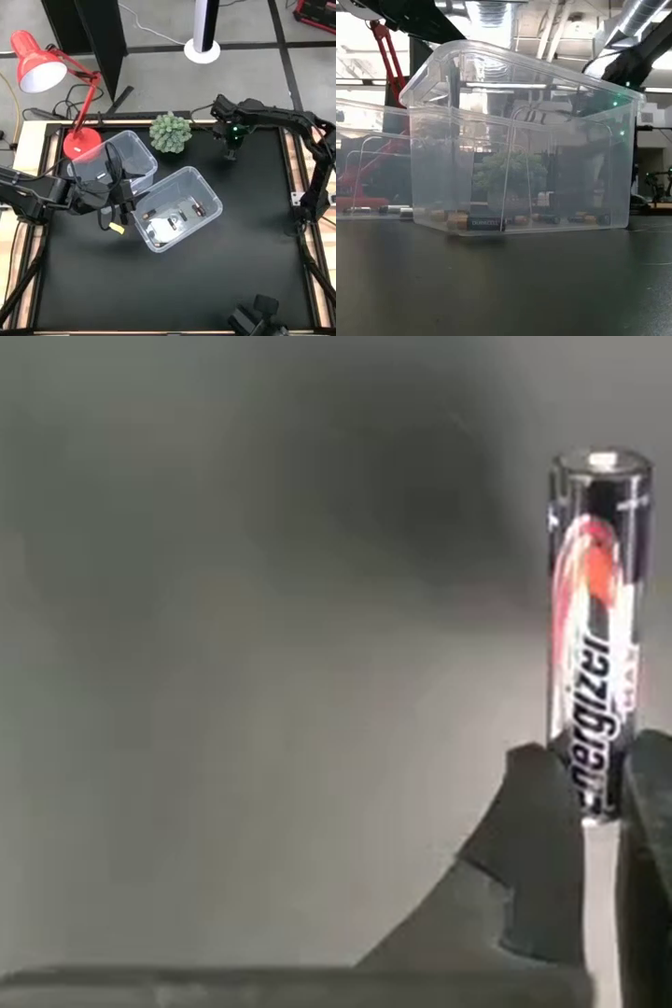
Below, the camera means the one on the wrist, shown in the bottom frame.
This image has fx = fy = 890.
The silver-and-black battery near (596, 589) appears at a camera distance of 88 mm.
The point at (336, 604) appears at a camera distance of 128 mm.
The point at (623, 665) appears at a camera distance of 93 mm.
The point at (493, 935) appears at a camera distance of 63 mm.
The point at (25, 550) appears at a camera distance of 124 mm.
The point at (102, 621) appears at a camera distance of 128 mm.
